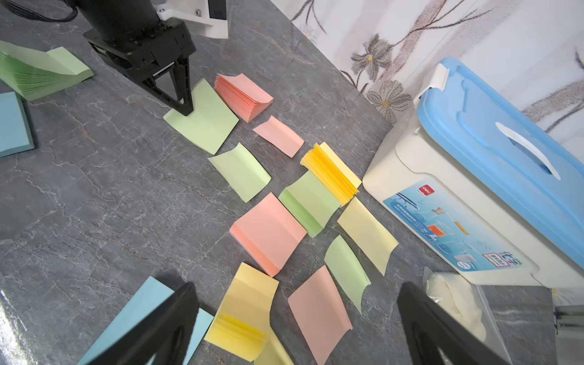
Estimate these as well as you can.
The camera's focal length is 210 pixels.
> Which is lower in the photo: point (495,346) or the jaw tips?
In the photo, point (495,346) appears lower than the jaw tips.
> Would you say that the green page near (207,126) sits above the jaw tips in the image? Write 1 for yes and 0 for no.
1.
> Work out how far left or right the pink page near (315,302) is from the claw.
The left/right displacement of the pink page near (315,302) relative to the tool tip is 2.2 centimeters right.
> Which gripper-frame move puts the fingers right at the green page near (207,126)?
Relative to the gripper's fingertips, the green page near (207,126) is positioned 14.4 centimeters left, 1.1 centimeters up and 26.0 centimeters forward.
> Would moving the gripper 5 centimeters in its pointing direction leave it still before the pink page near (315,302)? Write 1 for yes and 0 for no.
1
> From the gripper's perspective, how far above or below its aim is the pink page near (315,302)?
To bring the jaws onto the pink page near (315,302) vertically in the wrist view, the gripper should travel 16.6 centimeters down.
